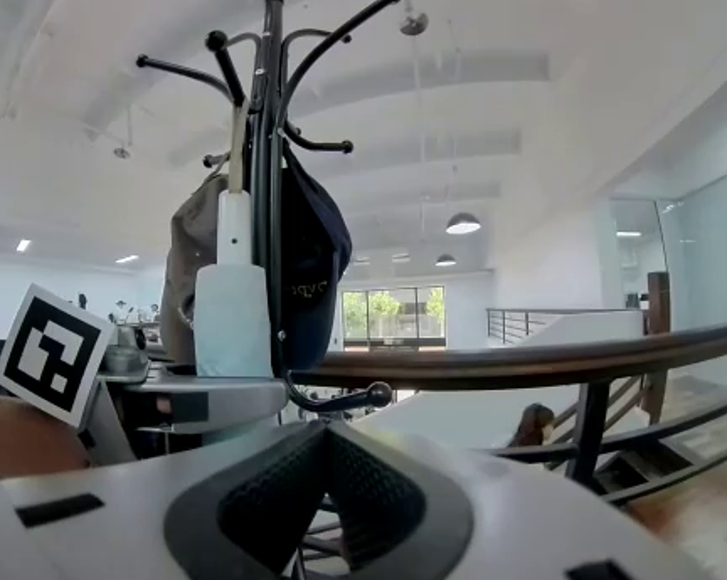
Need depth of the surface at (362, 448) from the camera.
8.0 centimeters.
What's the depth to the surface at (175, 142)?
261.1 centimeters.
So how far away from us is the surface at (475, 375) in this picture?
47.7 centimeters.
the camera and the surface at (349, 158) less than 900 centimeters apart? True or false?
True.
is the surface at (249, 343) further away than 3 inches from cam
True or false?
True.
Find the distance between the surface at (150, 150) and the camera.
253.1 centimeters.
